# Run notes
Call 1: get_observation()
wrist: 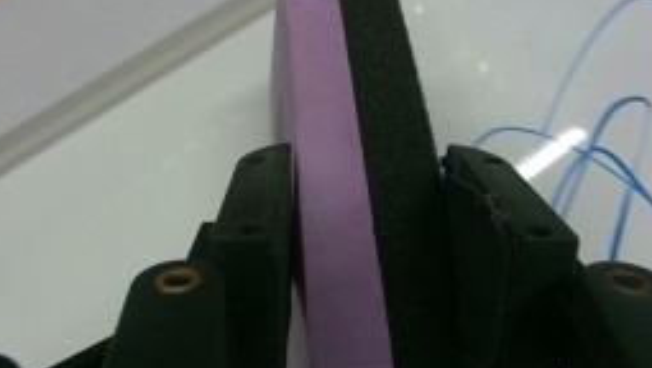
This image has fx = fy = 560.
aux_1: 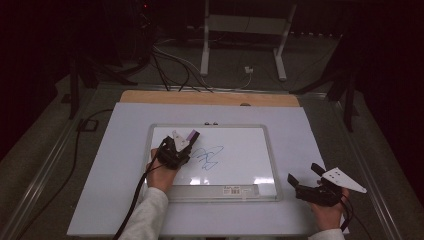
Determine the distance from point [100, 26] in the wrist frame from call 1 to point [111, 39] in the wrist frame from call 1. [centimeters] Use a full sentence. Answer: The 3D distance between point [100, 26] in the wrist frame from call 1 and point [111, 39] in the wrist frame from call 1 comes to 1.2cm.
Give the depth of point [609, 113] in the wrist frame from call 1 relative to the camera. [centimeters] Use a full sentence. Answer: From where the picture was taken, point [609, 113] in the wrist frame from call 1 is about 16.1cm away.
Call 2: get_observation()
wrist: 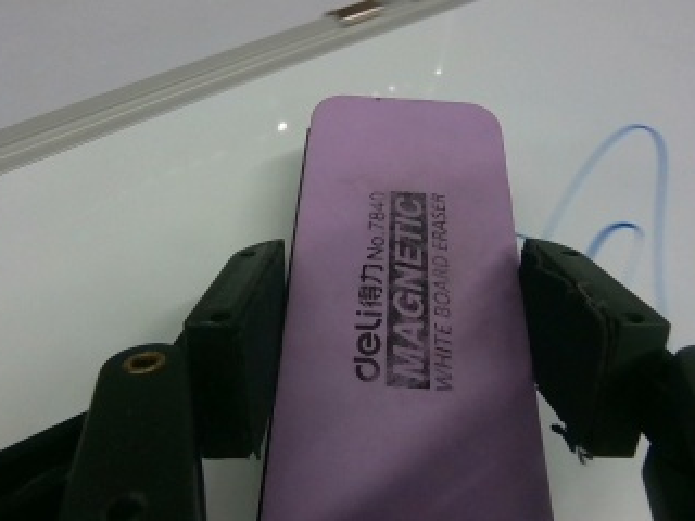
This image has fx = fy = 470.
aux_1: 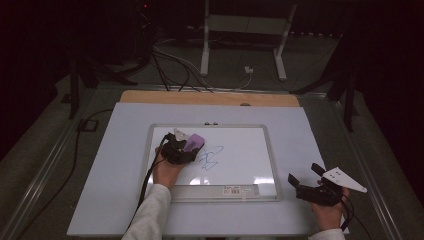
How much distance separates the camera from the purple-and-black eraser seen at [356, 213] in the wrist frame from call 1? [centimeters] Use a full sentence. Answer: The range from the camera to the purple-and-black eraser seen at [356, 213] in the wrist frame from call 1 is 8.7cm.
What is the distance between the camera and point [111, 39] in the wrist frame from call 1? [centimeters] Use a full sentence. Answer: Measured from the camera, point [111, 39] in the wrist frame from call 1 is 23.1cm away.
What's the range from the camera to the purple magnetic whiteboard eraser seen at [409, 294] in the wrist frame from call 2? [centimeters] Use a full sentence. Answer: Relative to the camera, the purple magnetic whiteboard eraser seen at [409, 294] in the wrist frame from call 2 sits at a depth of 8.9cm.
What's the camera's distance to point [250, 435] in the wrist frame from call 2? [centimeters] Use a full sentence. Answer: Relative to the camera, point [250, 435] in the wrist frame from call 2 sits at a depth of 7.4cm.
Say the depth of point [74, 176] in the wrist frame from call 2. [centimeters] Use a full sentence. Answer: Point [74, 176] in the wrist frame from call 2 lies at roughly 14.9cm from the camera.
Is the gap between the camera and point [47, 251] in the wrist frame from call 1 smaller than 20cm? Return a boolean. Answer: true
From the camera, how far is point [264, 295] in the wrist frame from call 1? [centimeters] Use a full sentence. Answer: The photo places point [264, 295] in the wrist frame from call 1 at a depth of 7.2cm.
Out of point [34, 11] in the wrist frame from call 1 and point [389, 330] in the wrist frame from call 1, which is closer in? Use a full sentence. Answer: Out of point [34, 11] in the wrist frame from call 1 and point [389, 330] in the wrist frame from call 1, closest to the camera is point [389, 330] in the wrist frame from call 1.
